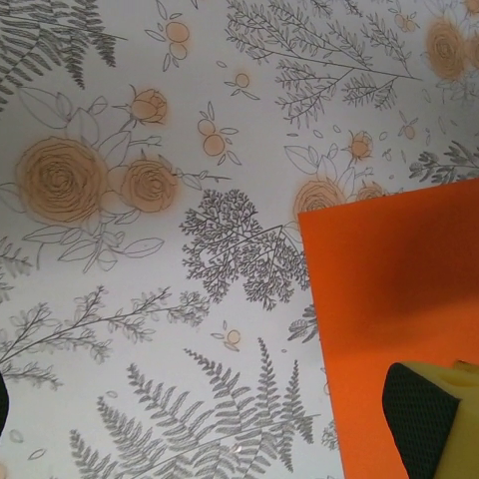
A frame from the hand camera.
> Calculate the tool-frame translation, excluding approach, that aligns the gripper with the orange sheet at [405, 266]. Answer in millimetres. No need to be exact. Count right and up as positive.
[142, -55]
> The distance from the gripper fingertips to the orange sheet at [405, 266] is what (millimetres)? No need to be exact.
215
